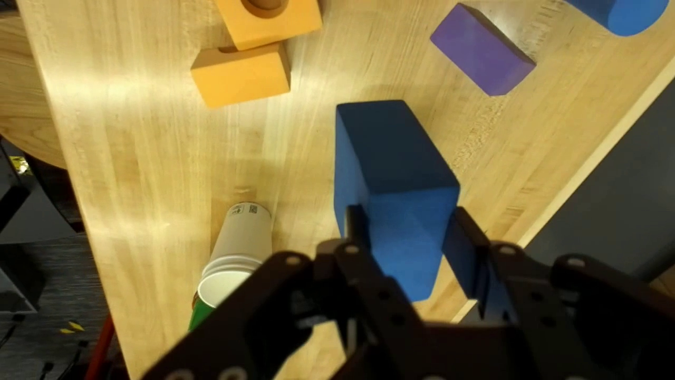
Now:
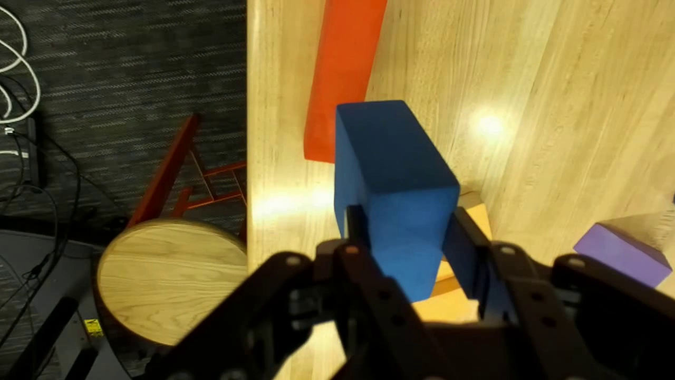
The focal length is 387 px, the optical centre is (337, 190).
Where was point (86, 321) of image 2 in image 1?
[13, 159]
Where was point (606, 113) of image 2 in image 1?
out of view
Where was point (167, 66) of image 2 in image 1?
out of view
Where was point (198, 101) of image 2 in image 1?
out of view
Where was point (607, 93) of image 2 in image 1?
out of view
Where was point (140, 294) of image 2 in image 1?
[16, 103]
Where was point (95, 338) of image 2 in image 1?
[24, 176]
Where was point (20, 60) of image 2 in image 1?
out of view
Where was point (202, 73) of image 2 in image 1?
out of view
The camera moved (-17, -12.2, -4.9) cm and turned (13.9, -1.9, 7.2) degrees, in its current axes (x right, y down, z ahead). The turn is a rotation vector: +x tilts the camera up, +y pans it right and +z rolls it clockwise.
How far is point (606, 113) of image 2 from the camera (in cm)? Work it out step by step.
Match in image 1: out of view, so can't triangulate
Estimated depth ≈ 34.4 cm
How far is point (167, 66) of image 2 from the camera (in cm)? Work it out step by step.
Match in image 1: out of view, so can't triangulate
Estimated depth ≈ 121.2 cm
